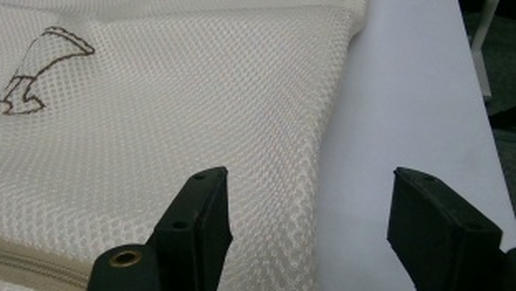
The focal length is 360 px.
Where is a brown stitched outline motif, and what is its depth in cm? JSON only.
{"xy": [15, 95], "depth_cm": 20.6}
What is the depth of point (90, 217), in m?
0.145
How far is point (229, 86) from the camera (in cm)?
21.4
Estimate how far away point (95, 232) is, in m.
0.137
